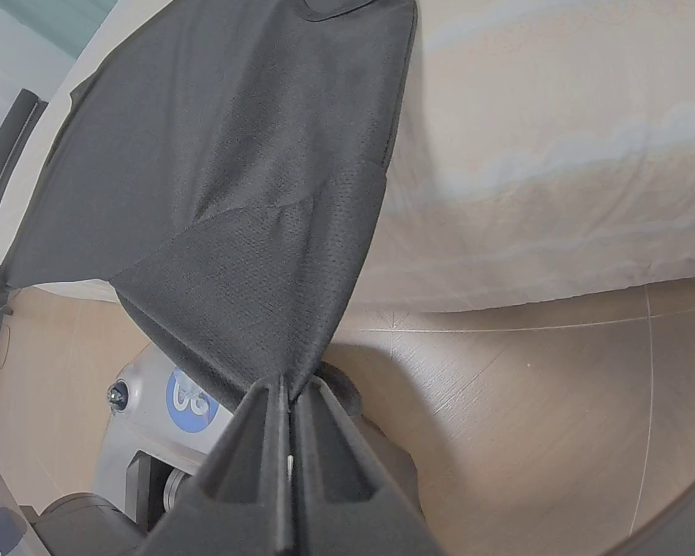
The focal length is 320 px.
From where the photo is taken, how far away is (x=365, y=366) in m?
0.553

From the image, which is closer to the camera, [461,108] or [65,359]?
[461,108]

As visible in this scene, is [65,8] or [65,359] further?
[65,8]

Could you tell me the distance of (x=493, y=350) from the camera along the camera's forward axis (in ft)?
1.566

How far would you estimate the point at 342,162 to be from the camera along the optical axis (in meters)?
0.128

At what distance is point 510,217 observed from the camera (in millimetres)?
150

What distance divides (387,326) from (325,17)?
477mm

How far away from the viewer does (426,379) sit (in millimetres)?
505

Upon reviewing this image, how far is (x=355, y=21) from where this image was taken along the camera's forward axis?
0.144m

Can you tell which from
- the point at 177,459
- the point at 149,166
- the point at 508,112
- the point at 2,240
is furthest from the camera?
the point at 2,240

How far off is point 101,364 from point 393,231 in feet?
3.714

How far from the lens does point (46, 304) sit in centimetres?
120.4

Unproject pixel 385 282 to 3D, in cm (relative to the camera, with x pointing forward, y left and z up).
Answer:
(25.5, -3.0, -0.4)

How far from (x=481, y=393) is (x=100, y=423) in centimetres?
106.8

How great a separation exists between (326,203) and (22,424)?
1983 millimetres

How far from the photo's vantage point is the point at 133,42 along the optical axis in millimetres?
321

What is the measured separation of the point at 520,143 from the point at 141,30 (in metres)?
0.534

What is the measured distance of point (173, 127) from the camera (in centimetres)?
20.9

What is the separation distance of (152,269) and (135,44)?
41.9 cm

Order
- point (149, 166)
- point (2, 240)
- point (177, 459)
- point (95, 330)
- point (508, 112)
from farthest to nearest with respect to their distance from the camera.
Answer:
point (95, 330)
point (2, 240)
point (177, 459)
point (149, 166)
point (508, 112)

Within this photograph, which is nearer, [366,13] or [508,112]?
[508,112]

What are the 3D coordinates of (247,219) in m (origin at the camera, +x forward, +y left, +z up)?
(0.141, 0.046, 0.027)

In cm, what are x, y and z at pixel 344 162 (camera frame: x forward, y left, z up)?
(12.7, 0.0, 4.8)
